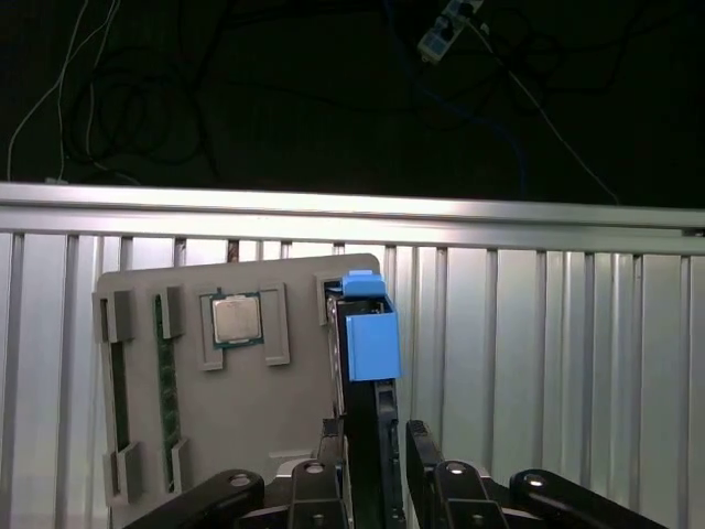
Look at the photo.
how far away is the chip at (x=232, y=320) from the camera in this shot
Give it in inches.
12.2 inches
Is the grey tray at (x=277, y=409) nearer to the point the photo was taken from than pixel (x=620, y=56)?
yes
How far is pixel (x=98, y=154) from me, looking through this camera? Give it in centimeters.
113.8 centimeters
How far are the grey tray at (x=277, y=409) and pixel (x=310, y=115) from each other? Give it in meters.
0.984 meters
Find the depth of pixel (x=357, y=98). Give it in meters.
1.163 meters
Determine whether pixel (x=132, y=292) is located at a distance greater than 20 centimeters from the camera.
yes
